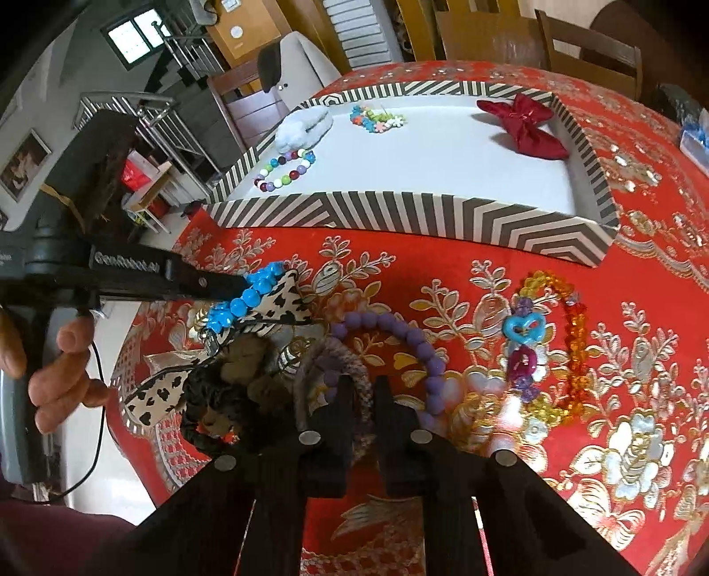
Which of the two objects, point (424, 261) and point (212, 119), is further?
point (212, 119)

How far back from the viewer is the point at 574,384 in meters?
0.100

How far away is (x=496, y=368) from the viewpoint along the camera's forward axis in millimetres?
119

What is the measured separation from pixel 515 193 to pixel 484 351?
121mm

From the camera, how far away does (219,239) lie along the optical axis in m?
0.245

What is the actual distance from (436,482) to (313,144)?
0.323 meters

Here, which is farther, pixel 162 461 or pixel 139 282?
pixel 162 461

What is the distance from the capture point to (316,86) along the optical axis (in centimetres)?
63.2

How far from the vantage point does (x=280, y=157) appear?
0.876 ft

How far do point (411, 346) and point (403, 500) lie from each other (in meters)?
0.077

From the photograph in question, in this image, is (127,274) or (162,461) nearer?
(127,274)

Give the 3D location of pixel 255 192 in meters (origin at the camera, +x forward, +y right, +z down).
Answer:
(0.260, -0.110, -0.132)

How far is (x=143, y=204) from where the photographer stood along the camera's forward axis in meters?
1.671

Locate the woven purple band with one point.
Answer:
[341, 368]

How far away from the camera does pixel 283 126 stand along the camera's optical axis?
0.830 feet

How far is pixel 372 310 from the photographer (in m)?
0.155

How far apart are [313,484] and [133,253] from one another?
10.6 cm

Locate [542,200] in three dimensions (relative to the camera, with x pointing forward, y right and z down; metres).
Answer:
(0.149, 0.131, -0.081)
